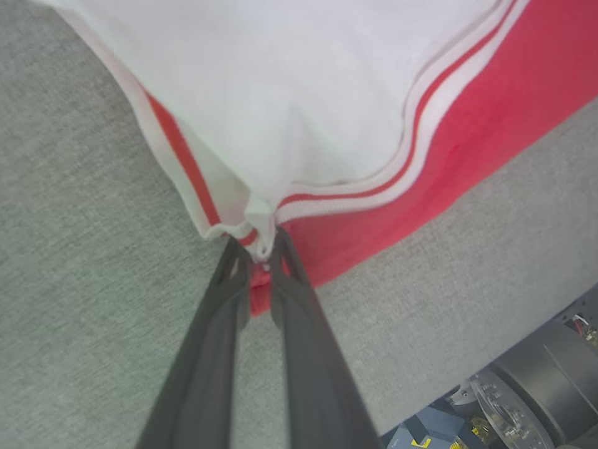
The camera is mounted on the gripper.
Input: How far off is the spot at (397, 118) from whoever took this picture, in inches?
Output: 4.4 in
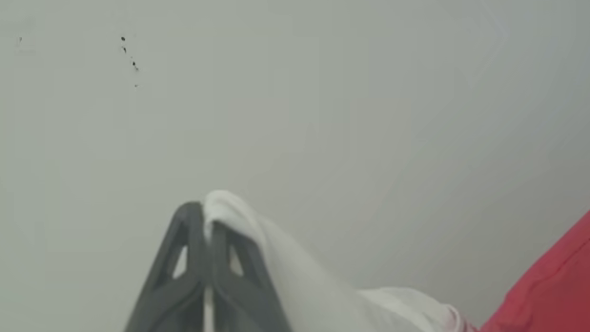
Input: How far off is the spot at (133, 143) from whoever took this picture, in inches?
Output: 17.6 in
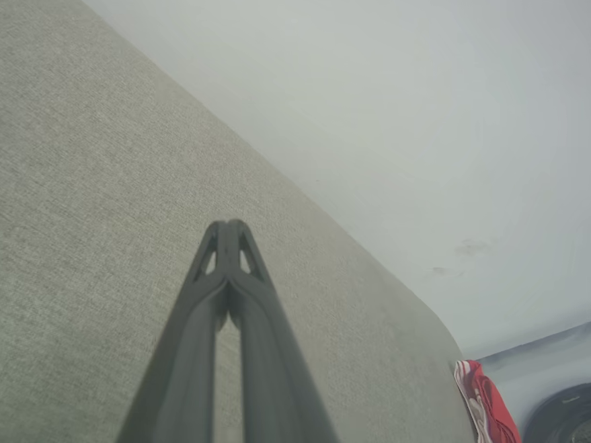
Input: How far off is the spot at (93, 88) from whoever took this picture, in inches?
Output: 9.7 in
